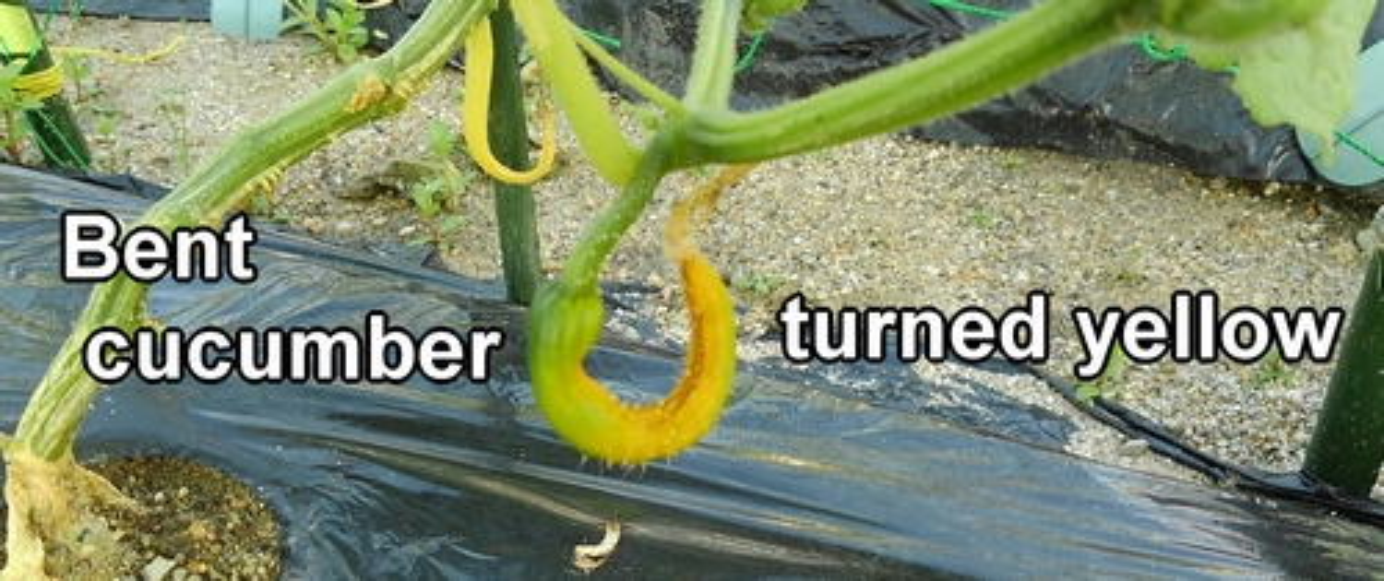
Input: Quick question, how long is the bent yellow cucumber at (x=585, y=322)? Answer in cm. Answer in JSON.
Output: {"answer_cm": 8.2}
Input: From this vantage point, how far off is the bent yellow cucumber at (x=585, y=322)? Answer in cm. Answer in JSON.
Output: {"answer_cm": 49.6}
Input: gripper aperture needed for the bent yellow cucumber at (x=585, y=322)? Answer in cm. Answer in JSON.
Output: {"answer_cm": 5.5}
